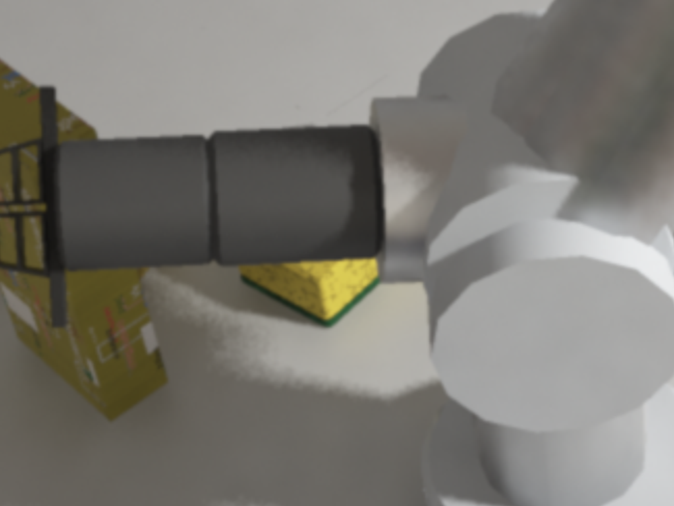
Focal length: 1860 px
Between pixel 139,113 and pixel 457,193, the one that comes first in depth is pixel 457,193.
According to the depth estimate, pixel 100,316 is 94.4 centimeters from the camera.
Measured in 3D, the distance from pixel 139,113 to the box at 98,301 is 26.6 centimeters.
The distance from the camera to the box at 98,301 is 93.8 centimeters.
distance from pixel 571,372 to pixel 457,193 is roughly 9.0 centimeters
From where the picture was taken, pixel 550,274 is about 73.1 centimeters away.
